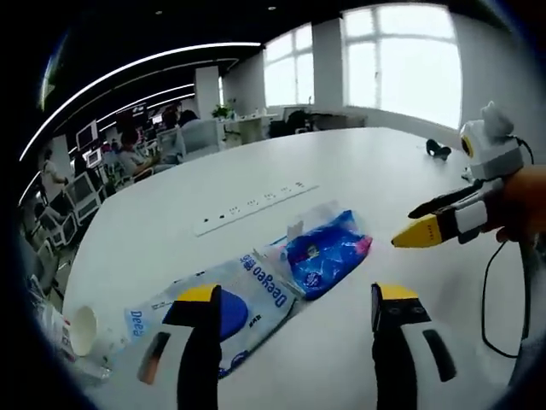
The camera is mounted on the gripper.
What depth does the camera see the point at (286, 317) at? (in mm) 167 mm
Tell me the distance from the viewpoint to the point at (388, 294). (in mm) 88 mm
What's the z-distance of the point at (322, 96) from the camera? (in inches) 102.0 in
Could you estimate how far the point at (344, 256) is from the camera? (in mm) 227 mm
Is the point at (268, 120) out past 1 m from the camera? yes
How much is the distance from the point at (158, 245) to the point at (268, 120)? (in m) 3.073 m
